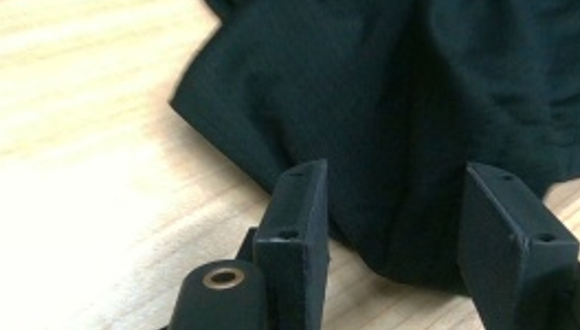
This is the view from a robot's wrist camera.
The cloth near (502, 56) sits 171 mm from the camera.
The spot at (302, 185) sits 94 mm from the camera.
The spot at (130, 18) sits 170 mm from the camera.
